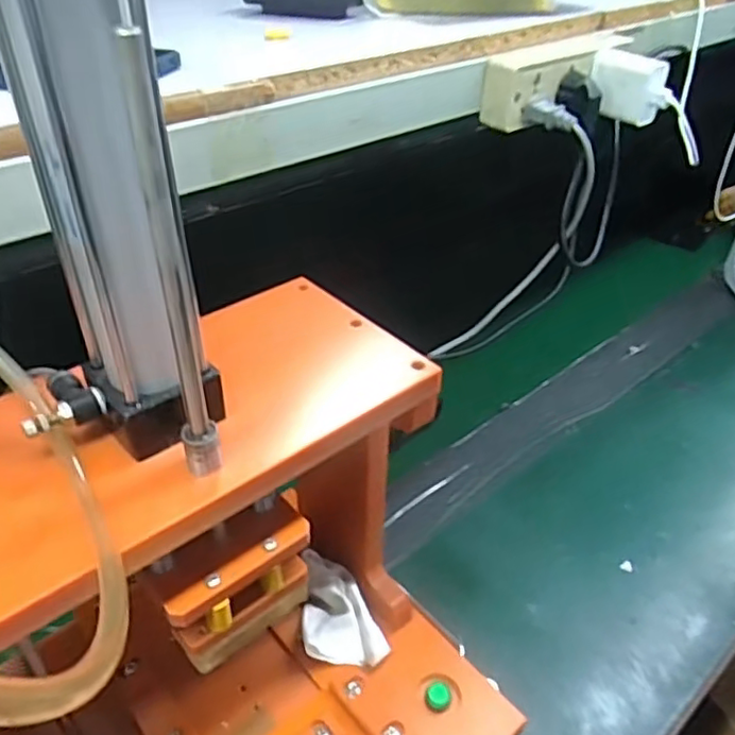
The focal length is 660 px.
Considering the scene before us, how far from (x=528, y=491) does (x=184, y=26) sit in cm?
56.0

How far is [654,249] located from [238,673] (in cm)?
123.0

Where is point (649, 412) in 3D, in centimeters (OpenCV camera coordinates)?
(36.9, 5.9, 85.8)

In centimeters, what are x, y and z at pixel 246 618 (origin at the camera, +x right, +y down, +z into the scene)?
(-5.8, 12.0, 31.4)

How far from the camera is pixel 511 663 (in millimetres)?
582

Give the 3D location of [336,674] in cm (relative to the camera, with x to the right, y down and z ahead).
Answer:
(-1.9, 18.9, 40.3)

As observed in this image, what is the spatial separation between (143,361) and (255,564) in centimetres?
10.5

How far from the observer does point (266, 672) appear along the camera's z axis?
0.42m

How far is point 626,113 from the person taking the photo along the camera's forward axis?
569mm

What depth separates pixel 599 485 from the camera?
0.75 meters

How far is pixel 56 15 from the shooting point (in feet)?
0.63

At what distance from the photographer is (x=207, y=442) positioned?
0.27 metres

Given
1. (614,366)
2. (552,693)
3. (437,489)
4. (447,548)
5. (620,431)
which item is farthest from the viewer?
(614,366)

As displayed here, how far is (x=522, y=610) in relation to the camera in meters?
0.62

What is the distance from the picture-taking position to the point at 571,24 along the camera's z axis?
1.937ft

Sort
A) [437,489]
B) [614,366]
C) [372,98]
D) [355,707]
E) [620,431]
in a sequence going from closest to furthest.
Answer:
[355,707], [372,98], [437,489], [620,431], [614,366]

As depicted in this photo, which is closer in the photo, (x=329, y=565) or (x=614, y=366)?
(x=329, y=565)

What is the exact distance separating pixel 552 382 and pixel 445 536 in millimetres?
326

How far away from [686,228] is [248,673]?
1239 millimetres

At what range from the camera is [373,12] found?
610mm

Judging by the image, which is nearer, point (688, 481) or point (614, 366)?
point (688, 481)

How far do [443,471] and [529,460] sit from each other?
102mm
